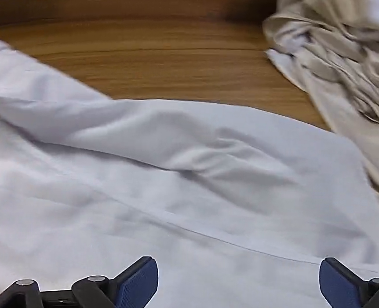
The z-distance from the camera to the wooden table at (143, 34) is 0.46 m.
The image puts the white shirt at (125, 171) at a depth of 0.30 m.
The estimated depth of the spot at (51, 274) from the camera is 0.21 m.
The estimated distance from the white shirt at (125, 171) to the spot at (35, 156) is 0.08 m.
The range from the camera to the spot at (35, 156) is 0.26 m.
